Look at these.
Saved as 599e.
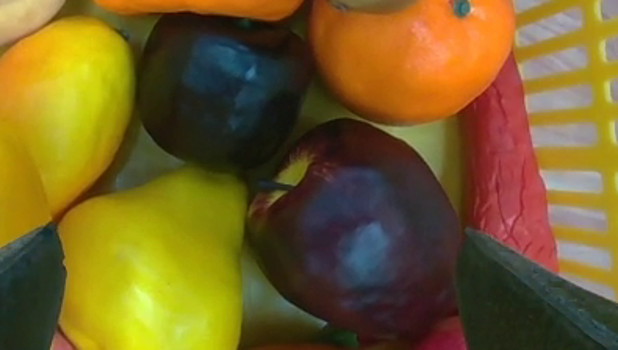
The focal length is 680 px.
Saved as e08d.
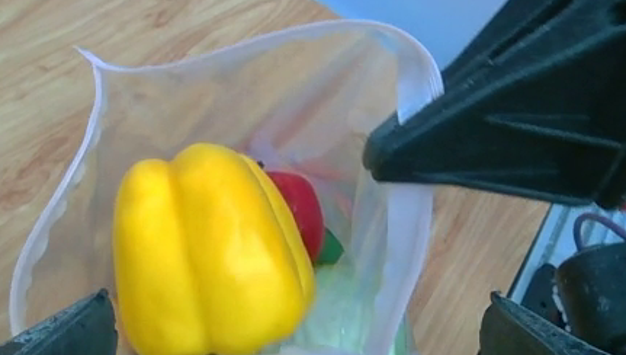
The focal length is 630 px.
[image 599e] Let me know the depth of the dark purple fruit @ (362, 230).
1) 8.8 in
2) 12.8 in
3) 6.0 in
1
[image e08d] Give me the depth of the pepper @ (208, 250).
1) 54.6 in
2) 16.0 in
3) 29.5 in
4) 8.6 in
4
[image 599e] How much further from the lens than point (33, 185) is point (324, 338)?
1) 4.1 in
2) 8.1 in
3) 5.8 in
1
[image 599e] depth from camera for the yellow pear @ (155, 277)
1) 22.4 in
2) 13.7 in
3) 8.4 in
3
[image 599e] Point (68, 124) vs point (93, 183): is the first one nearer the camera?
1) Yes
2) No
1
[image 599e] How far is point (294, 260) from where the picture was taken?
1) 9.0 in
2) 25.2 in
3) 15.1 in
1
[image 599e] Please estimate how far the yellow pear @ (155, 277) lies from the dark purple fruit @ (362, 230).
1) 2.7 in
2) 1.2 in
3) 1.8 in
1
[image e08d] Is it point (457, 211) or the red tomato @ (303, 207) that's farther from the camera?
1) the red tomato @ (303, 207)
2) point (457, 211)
2
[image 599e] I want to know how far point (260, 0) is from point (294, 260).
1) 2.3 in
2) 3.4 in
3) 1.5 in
2
